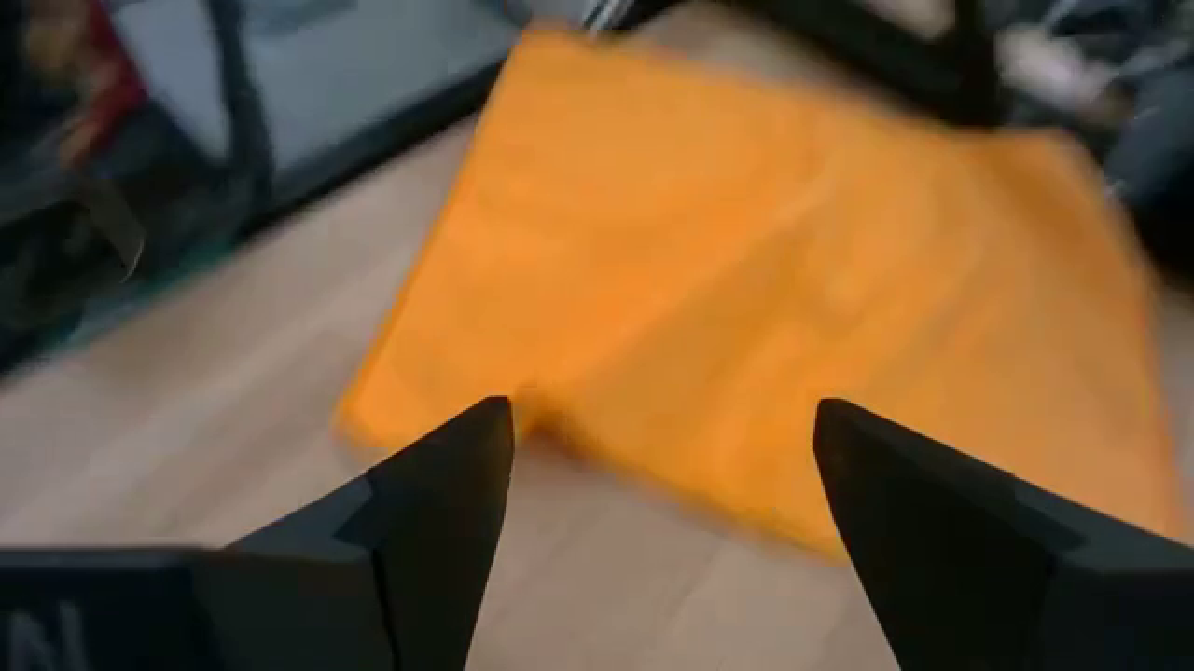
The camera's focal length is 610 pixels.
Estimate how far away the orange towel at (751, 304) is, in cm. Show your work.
Actual span: about 37.3 cm
Edge pixels: (431, 237), (1158, 391)
Span in the image = sqrt((1158 - 431)^2 + (391 - 237)^2) = 743 px
Depth = focal length * actual span / span in the image = 610 * 37.3 / 743 = 30.6 cm
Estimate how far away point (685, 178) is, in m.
0.334
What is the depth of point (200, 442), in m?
0.220
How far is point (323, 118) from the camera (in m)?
0.324
